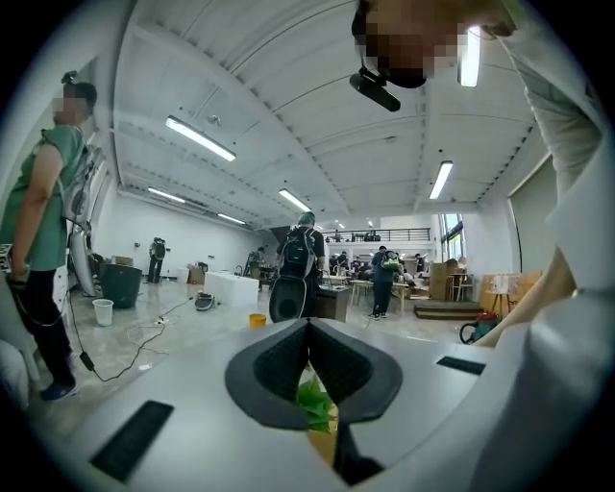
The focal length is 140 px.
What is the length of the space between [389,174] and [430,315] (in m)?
3.24

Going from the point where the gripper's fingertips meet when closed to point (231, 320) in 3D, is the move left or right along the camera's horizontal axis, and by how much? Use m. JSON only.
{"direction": "left", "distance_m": 1.231}

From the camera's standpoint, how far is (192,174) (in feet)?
9.07

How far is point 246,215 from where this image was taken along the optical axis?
5.22 metres

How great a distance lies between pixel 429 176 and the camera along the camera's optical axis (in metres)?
2.23

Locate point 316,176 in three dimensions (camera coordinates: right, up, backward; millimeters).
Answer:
(201, 1403, -2657)

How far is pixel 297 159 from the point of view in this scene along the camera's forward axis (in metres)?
2.20

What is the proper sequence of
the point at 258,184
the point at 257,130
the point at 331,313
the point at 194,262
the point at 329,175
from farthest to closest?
the point at 194,262 → the point at 258,184 → the point at 329,175 → the point at 257,130 → the point at 331,313

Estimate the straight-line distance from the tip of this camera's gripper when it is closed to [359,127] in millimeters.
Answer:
2409

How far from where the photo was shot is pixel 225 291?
2.94 metres

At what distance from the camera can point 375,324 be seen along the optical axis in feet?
8.08

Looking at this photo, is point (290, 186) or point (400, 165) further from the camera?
point (290, 186)

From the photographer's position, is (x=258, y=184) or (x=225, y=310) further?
(x=258, y=184)

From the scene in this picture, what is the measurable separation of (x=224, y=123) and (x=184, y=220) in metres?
4.13

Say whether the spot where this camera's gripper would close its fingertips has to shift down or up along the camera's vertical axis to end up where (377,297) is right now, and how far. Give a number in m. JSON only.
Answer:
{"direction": "down", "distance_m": 1.029}

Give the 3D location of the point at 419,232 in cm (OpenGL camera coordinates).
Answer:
(460.5, 66.6, -504.6)

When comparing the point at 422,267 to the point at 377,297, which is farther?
the point at 422,267

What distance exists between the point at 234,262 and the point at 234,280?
287.9cm

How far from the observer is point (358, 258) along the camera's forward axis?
5630mm

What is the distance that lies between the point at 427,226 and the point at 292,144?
18.910ft

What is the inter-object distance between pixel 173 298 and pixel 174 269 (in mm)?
2350

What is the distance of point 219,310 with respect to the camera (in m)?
2.37

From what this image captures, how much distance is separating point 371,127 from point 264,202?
10.930 ft

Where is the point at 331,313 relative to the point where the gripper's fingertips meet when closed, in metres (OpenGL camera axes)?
(0.250, -0.628, -1.320)

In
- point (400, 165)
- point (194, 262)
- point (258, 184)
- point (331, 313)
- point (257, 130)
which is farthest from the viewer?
point (194, 262)

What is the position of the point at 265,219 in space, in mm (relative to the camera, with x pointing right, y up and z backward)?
(-1566, 1115, -5459)

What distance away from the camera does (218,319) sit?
2.00m
